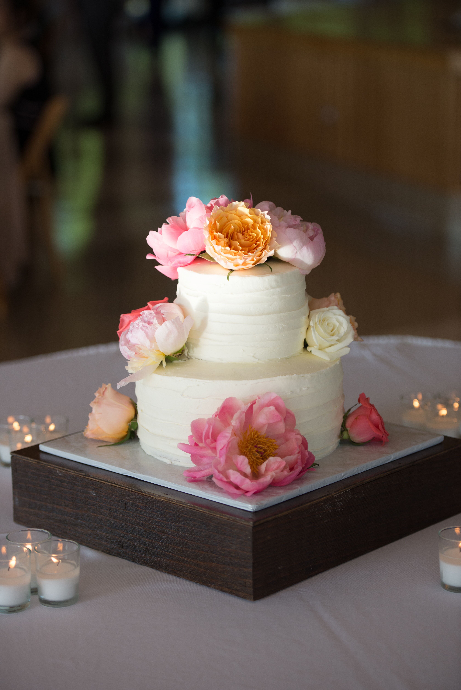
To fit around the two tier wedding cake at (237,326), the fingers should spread 0.8 ft.
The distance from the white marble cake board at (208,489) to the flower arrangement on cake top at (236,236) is 0.8 ft.
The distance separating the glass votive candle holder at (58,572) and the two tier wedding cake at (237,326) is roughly 1.0 ft.
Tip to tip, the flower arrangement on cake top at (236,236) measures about 0.6 ft.
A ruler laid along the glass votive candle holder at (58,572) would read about 0.2 ft.
